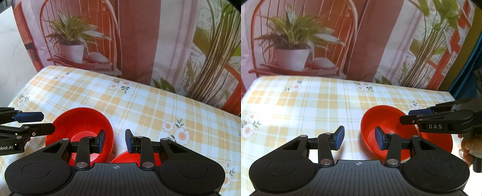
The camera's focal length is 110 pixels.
how much further is the spot at pixel [36, 48] than the spot at pixel [139, 100] from the cam
[cm] A rough figure will do.

23 cm

Measure the red plate located at [128, 157] to the table located at [135, 105], straight line. [cm] A rough figure will do.

14 cm

Which is nearer in depth, the table located at [135, 105] or the red plate located at [128, 157]?

The red plate

